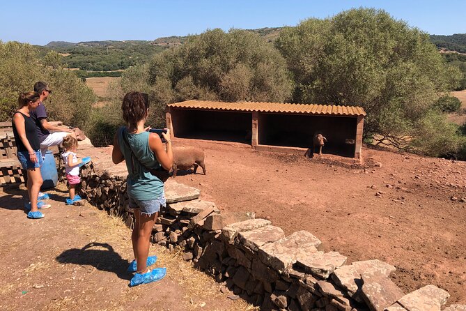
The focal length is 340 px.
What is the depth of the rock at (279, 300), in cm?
352.5
